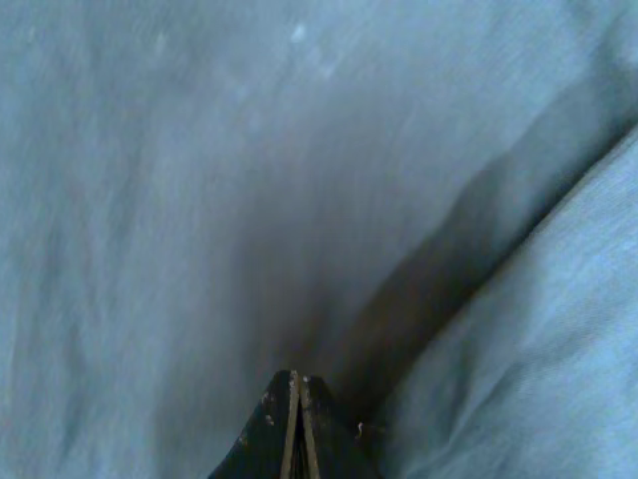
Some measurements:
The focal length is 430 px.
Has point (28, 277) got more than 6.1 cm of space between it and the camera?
yes
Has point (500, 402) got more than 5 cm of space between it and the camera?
yes
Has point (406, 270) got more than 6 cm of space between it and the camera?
yes
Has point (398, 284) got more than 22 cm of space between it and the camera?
no
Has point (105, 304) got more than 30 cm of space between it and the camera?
no
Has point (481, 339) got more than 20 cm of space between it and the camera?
no
